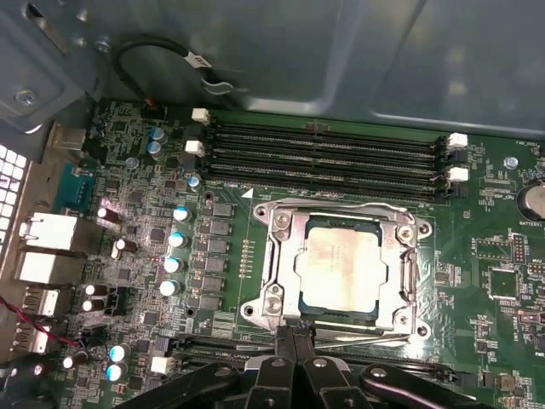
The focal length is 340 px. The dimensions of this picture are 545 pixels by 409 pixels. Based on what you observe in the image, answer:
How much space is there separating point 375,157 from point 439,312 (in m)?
0.095

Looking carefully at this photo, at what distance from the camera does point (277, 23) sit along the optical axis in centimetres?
14.5

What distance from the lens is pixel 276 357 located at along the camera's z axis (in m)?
0.111

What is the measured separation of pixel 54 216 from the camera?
16.9cm

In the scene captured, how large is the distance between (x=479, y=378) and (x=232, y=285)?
14.2 centimetres

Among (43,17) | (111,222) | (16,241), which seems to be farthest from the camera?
(111,222)

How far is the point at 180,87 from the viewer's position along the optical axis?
198mm

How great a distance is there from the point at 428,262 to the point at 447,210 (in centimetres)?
3.4

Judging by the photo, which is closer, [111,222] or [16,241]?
[16,241]

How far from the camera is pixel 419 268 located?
19.1 cm

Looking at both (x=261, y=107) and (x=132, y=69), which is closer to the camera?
(x=132, y=69)

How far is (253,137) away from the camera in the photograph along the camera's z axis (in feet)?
0.686

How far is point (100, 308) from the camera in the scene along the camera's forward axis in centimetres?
18.3

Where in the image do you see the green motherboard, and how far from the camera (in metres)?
[485, 282], 0.189 metres

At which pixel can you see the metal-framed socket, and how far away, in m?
(281, 256), 0.188 m

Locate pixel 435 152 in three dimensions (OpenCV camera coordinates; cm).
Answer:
(9.8, -3.4, 20.0)

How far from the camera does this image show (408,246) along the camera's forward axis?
0.620 ft

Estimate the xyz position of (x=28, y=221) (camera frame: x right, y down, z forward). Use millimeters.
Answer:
(-123, 6, 169)

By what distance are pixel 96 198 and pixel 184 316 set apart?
8.8 centimetres
